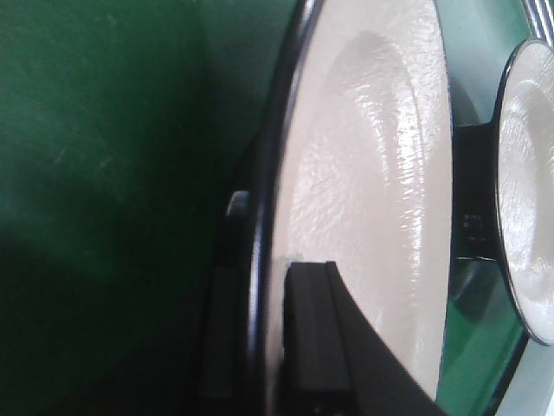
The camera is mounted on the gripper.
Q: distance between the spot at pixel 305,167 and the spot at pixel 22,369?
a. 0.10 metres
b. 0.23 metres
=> a
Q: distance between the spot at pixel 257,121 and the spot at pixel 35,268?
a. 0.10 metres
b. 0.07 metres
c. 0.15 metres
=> a
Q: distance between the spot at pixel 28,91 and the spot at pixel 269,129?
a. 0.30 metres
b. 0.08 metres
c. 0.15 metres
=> b
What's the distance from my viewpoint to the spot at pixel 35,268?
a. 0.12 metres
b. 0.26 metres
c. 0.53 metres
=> a
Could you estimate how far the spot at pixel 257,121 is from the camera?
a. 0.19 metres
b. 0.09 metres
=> a
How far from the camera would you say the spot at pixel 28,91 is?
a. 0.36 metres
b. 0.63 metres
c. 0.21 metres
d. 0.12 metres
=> d
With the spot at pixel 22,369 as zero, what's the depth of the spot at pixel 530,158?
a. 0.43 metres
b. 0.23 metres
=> b
